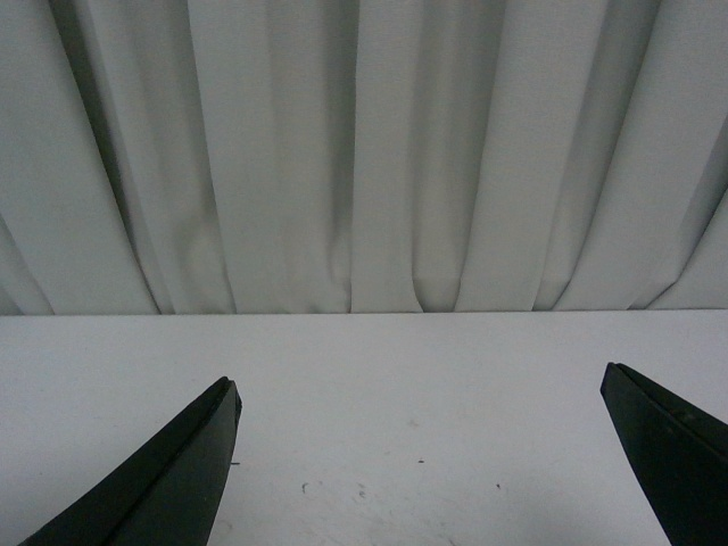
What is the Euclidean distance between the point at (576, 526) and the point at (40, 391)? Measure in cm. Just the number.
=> 51.3
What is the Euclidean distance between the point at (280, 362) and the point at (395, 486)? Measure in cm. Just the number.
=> 19.3
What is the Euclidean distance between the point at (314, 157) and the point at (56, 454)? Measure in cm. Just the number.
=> 35.7
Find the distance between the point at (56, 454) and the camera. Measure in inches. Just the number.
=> 15.7
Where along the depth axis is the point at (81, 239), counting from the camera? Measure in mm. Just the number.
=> 500
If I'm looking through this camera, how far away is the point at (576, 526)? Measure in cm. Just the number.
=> 33.4
